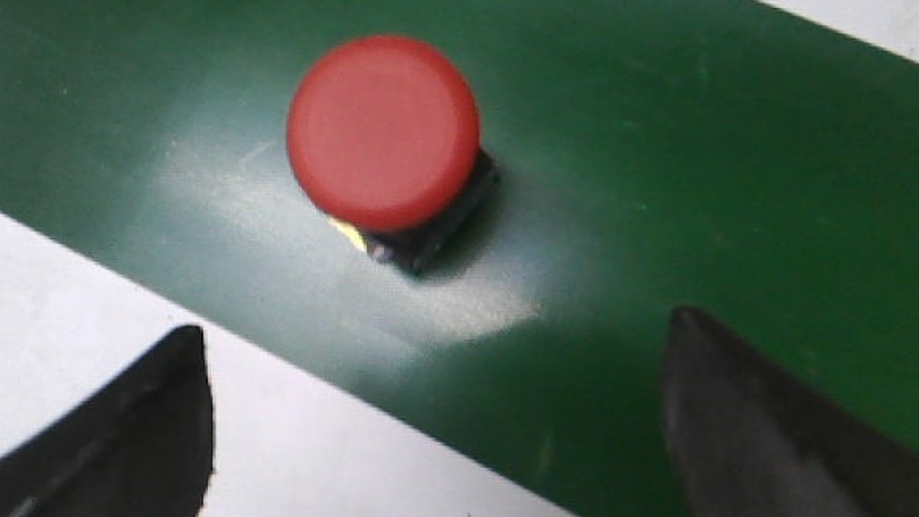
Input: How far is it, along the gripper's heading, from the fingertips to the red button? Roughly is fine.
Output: approximately 4 centimetres
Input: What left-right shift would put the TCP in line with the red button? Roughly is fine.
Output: 1 centimetre left
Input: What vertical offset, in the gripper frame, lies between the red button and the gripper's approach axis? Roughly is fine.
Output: 3 centimetres up
